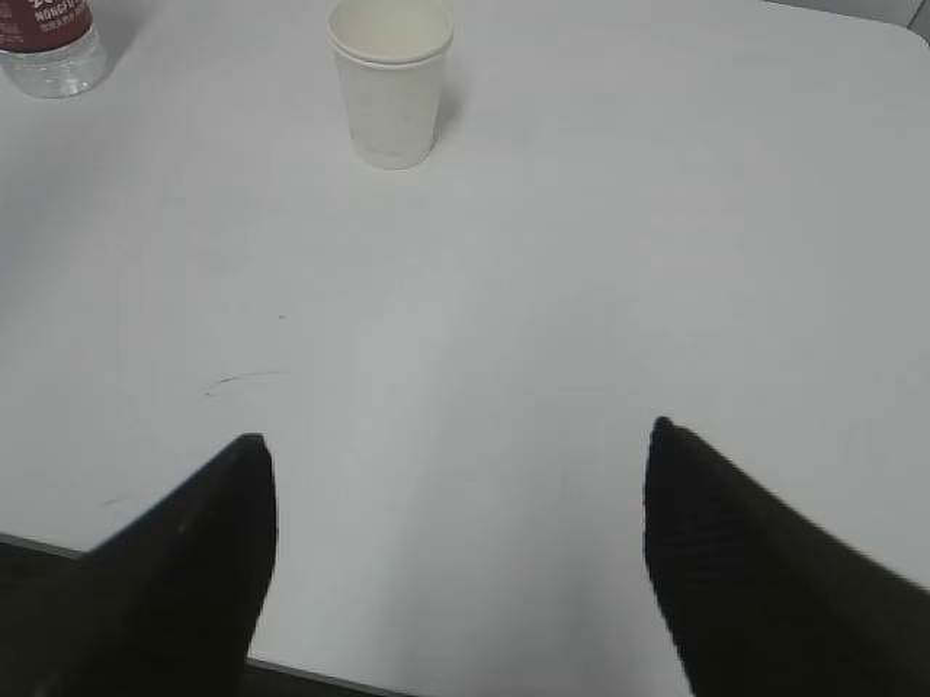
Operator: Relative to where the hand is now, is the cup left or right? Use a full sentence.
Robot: In this image, the cup sits on the gripper's left.
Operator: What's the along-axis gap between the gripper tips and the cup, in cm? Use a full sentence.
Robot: Measured along the approach axis, the fingertips are short of the cup by 38.5 cm.
